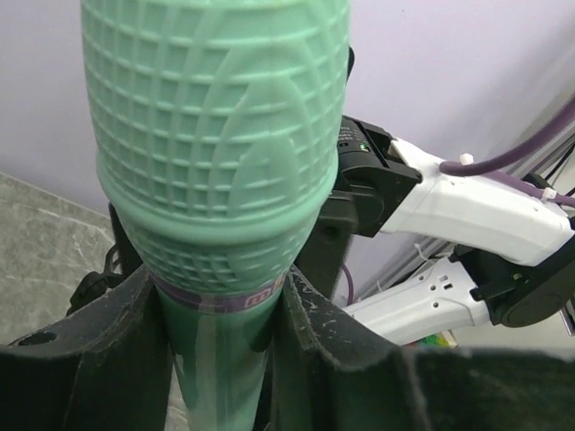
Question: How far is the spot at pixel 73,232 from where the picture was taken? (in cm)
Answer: around 60.1cm

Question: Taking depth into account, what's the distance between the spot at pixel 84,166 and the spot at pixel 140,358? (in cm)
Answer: around 63.6cm

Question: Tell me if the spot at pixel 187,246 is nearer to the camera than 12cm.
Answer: yes

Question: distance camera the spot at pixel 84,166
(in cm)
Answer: around 64.3cm

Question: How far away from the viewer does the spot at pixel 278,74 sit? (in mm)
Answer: around 66mm

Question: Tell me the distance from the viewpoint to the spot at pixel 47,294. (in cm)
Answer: around 51.0cm

